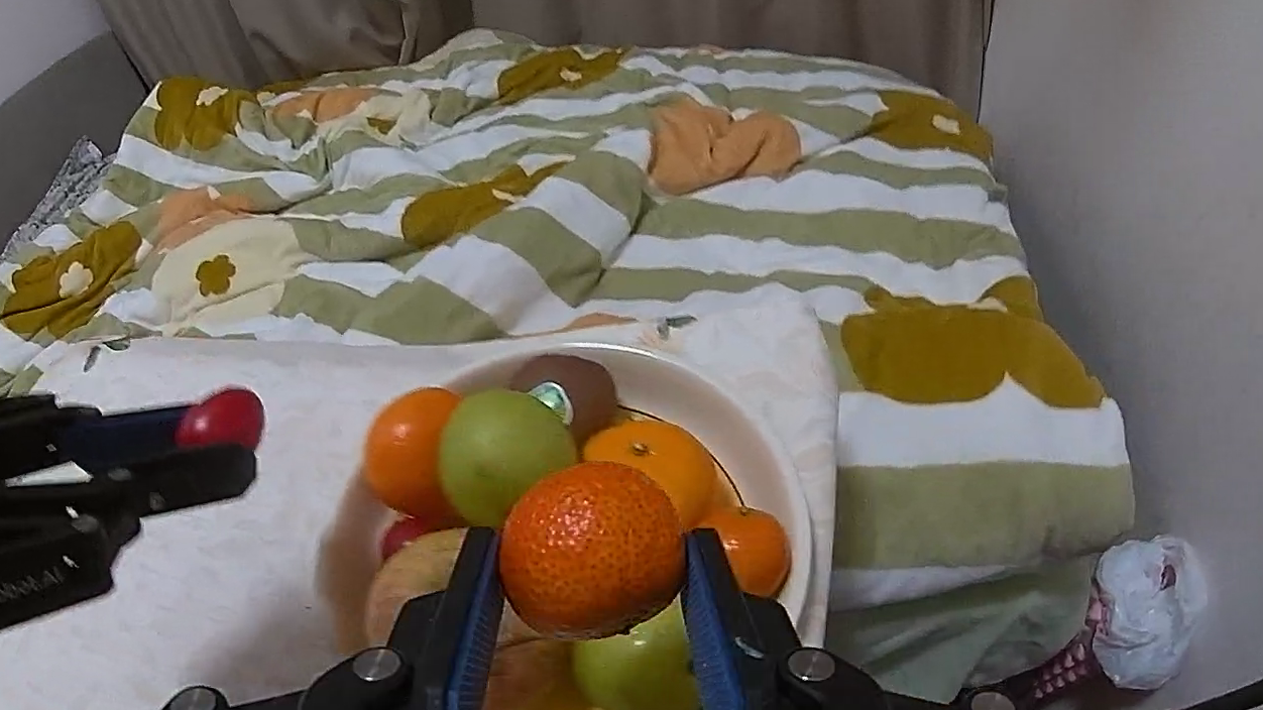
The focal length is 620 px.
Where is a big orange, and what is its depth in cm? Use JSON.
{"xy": [404, 438], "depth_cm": 24.8}
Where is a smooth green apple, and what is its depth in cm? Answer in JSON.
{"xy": [634, 675], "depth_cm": 18.0}
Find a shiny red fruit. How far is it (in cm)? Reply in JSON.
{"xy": [230, 416], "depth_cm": 17.3}
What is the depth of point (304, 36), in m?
1.16
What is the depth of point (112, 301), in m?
0.81
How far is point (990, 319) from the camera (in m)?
0.42
